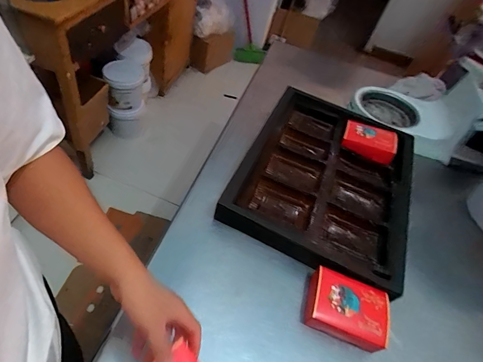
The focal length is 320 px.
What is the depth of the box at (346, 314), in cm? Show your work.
Edge pixels: (306, 292), (389, 327)
Real size ≈ 14.4 cm
Size in the image = √((389 − 306)² + (327 − 292)²) = 90 px
Depth = focal length × real size ÷ size in the image = 320 × 14.4 ÷ 90 = 51.2 cm
